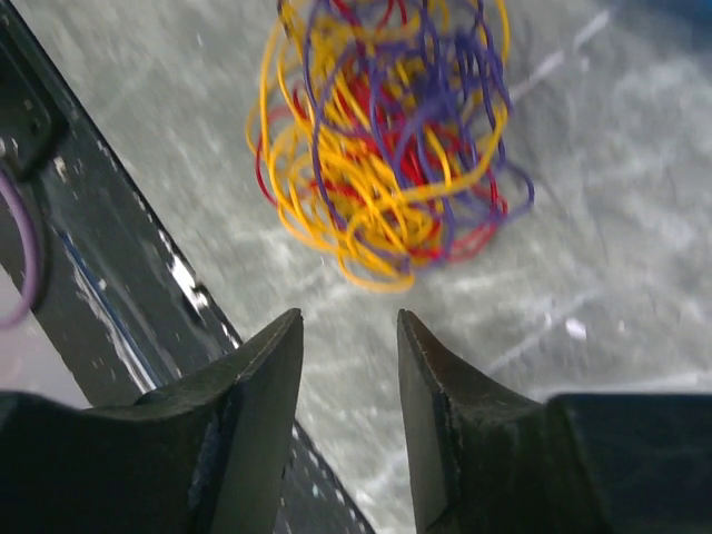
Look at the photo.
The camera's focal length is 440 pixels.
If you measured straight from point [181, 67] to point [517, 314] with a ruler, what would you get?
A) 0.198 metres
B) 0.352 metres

A)

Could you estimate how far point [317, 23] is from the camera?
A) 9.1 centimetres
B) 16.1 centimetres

B)

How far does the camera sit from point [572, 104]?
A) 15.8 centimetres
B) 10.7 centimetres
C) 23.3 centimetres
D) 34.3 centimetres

A)

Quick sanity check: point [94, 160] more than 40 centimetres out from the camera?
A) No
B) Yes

A)

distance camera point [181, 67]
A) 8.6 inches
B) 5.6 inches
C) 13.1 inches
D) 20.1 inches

A)

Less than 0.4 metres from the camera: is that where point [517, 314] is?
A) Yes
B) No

A)

